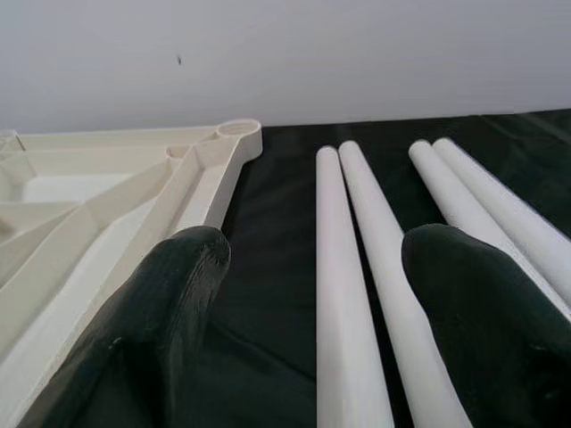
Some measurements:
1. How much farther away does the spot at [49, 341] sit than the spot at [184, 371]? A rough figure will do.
14 cm
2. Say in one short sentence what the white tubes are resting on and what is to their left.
The white tubes lie on a dark surface, to the right of a cream plastic frame.
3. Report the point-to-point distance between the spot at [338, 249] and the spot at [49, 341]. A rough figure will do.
18 cm
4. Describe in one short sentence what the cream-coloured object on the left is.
It is a ribbed plastic panel or frame with a round hollow ring at its corner.
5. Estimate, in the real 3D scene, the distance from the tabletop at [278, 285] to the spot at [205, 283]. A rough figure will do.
16 cm
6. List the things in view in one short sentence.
There is a cream plastic frame, four white tubes, a dark covered surface, a pale wall and two dark gripper fingers.
